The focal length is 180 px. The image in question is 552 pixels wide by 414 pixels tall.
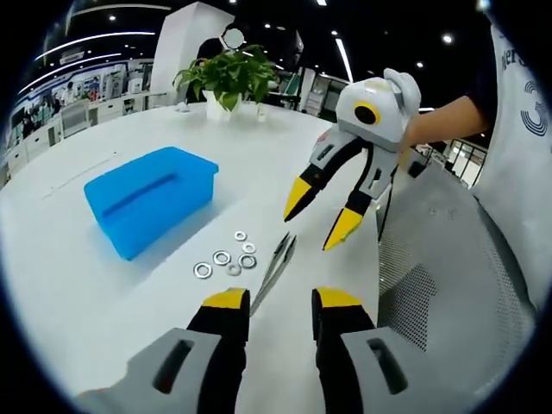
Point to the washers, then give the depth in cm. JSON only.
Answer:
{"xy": [226, 256], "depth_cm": 18.3}

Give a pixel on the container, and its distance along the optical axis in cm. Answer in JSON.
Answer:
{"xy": [147, 207], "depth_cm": 14.3}

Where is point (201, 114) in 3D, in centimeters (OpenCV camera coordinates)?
(-37.3, -44.7, 73.0)

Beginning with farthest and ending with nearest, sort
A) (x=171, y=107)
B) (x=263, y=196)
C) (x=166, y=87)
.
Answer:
(x=166, y=87) → (x=171, y=107) → (x=263, y=196)

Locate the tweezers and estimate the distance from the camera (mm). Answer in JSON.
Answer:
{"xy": [273, 263], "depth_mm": 191}

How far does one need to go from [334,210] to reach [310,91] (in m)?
6.42

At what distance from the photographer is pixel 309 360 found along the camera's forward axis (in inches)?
4.38

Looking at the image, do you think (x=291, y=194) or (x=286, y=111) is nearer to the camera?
(x=291, y=194)

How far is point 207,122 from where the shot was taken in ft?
2.02

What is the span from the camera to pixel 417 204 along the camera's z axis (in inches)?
10.44

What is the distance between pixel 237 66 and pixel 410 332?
0.76 meters

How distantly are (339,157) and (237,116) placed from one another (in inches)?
30.57

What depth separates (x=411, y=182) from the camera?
29.9 centimetres

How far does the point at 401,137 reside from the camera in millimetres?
138

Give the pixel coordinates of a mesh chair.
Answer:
(432, 285)

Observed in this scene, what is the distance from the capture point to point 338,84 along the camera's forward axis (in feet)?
15.81

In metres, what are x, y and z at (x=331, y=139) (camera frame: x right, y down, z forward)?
(0.061, -0.080, 0.195)

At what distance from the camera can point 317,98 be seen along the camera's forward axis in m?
5.31

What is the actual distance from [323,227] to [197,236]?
6.85 inches

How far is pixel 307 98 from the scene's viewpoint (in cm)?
541.9

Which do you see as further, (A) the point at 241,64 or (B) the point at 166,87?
(B) the point at 166,87
